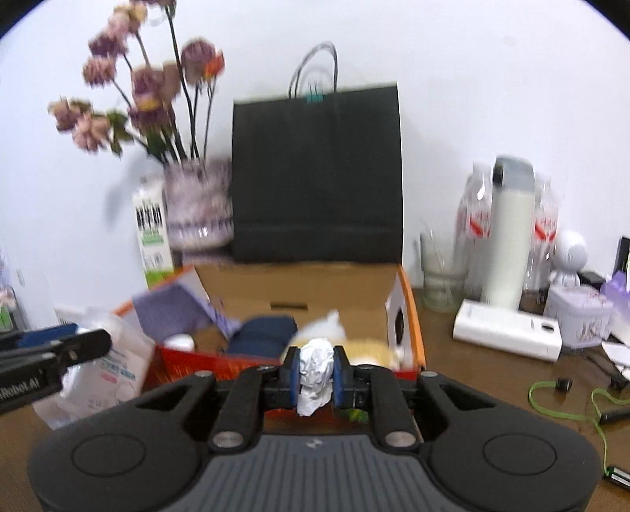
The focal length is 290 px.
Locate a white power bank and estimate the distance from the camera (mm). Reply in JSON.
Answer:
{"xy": [508, 329], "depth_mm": 301}

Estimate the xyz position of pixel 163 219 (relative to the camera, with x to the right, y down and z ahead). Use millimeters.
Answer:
(-282, -120, 483)

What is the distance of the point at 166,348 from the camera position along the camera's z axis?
0.741 feet

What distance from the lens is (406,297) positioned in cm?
31.2

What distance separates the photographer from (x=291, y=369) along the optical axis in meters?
0.11

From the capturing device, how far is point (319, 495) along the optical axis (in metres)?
0.04

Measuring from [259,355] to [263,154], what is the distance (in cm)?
28.9

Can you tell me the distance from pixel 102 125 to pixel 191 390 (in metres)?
0.49

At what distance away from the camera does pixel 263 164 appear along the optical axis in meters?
0.40

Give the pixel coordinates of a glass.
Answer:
(439, 284)

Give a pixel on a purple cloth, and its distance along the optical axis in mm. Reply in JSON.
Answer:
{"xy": [169, 311], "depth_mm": 313}

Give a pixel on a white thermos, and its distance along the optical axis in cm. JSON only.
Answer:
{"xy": [510, 232], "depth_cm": 32.2}

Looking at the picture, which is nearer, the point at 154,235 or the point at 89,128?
the point at 89,128

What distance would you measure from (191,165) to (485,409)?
471 millimetres

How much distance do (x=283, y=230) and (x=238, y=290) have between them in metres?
0.12

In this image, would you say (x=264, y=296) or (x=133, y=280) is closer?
(x=264, y=296)

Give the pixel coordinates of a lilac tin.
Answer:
(583, 315)

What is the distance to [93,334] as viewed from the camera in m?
0.13

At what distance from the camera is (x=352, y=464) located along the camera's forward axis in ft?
0.15

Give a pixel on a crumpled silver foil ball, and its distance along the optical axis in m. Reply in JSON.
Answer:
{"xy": [315, 370], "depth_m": 0.118}

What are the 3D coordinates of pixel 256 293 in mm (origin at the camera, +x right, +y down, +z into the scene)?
(-93, 14, 454)

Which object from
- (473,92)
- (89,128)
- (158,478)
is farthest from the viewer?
(473,92)

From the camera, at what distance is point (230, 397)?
0.08 meters
